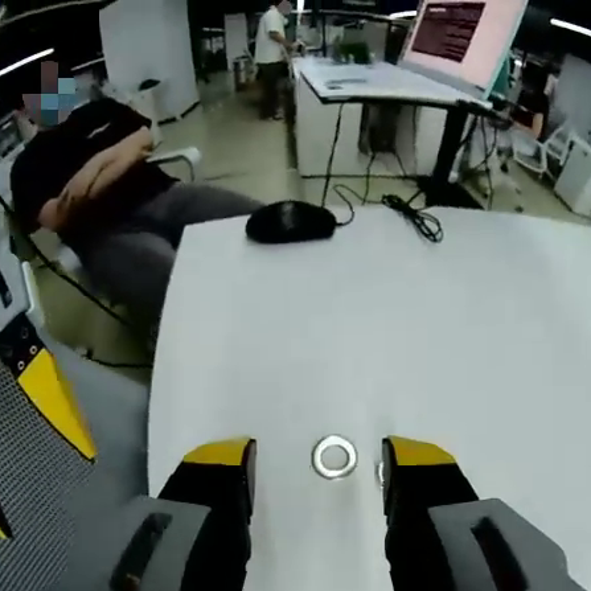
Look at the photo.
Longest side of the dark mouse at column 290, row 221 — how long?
113 mm.
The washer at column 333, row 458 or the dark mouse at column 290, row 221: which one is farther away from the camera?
the dark mouse
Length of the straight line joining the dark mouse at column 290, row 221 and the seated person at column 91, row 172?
It's about 711 mm.
